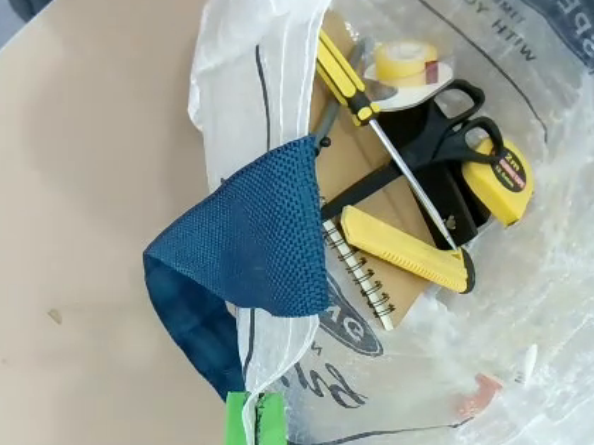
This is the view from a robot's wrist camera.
[request] How far is pixel (24, 65) from me, looking through this camera?
[reply] roughly 0.355 meters
[request] The brown spiral-bound notebook at (368, 281) is how far from the camera?
[reply] roughly 0.297 meters
[request] Is it more than 0.51 meters from the camera to the yellow-handled screwdriver at (348, 75)? True or false?
[reply] false
[request] What's the 3D distance pixel (185, 432) to the yellow utility knife at (405, 247)?
[reply] roughly 0.208 meters
[request] How far away from the viewer does the yellow utility knife at (405, 247) sit?
[reply] roughly 0.305 meters
[request] depth of pixel (218, 418)
[reply] roughly 0.355 meters
[request] Work out how far the brown spiral-bound notebook at (368, 281) is from the yellow-handled screwdriver at (348, 75).
[reply] roughly 0.125 meters
